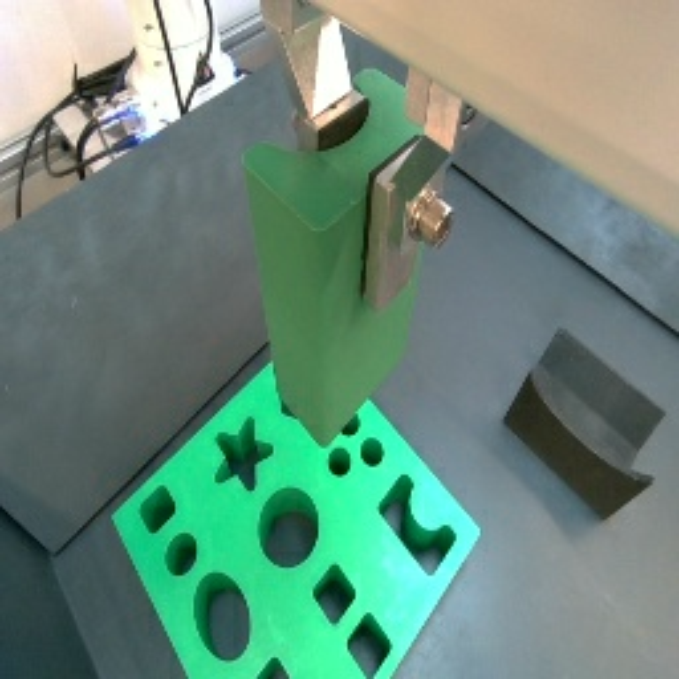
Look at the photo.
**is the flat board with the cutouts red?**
no, it's bright green

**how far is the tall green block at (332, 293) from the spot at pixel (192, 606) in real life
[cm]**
Approx. 28.0 centimetres.

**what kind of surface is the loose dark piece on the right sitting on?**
a flat, dark grey surface

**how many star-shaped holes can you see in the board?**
there's one star-shaped hole.

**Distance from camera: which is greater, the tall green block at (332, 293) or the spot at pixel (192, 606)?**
The spot at pixel (192, 606).

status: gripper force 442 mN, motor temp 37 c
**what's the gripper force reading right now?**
442 mN

